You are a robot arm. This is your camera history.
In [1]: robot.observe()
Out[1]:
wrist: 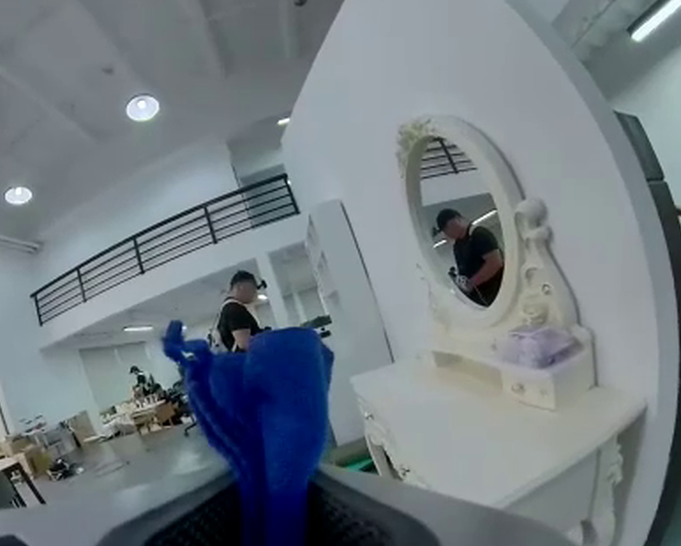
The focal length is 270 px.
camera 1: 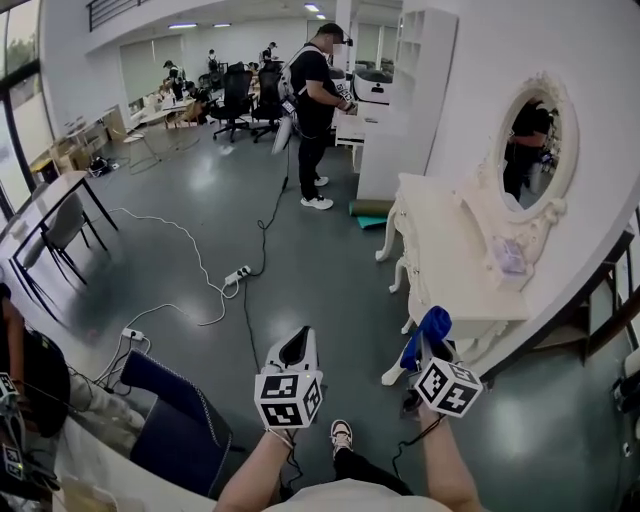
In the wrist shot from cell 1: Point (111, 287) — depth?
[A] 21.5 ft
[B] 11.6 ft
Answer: [B]
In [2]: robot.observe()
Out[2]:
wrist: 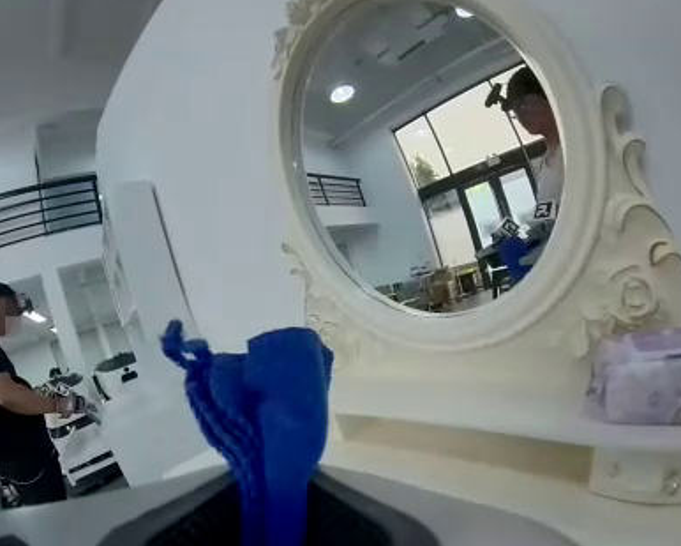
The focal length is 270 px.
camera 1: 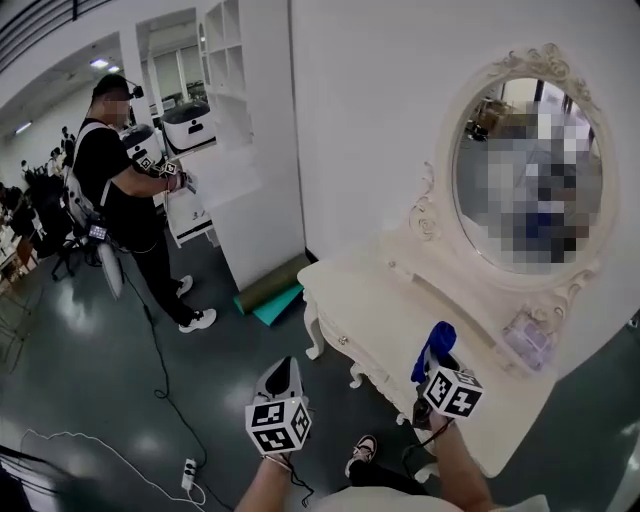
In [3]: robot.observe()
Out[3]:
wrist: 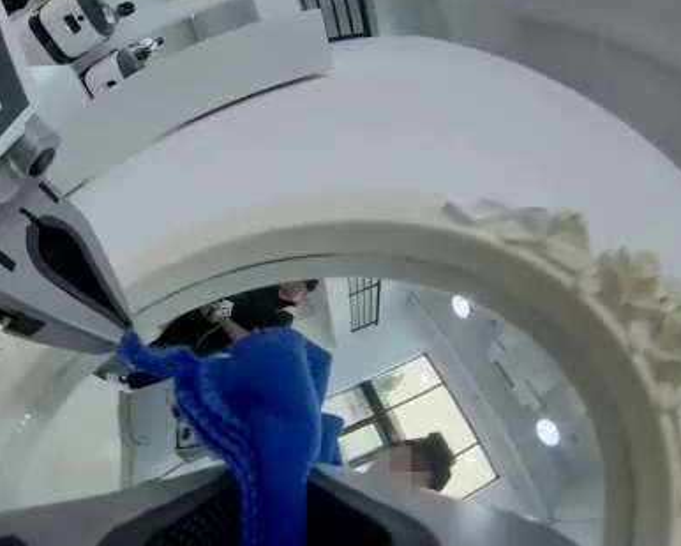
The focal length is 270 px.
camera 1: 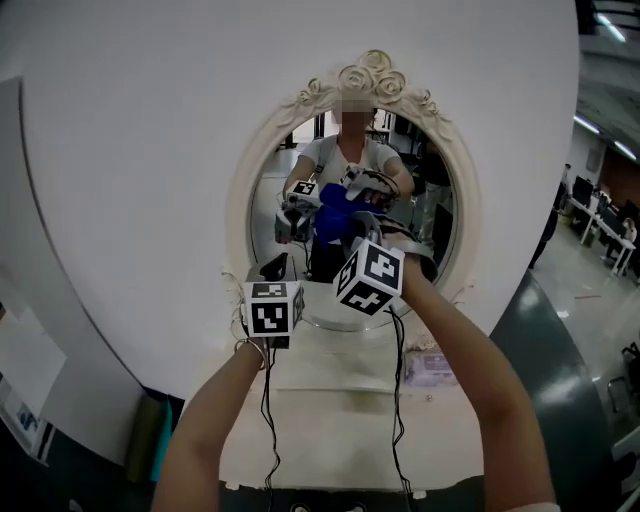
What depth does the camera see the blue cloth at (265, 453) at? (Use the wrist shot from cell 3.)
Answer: 0.2 ft
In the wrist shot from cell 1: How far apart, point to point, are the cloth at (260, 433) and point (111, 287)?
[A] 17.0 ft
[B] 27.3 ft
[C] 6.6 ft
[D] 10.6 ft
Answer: [A]
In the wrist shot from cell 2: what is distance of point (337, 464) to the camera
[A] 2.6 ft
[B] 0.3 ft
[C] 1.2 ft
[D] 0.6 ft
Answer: [C]
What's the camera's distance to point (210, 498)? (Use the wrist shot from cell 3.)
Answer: 0.2 ft
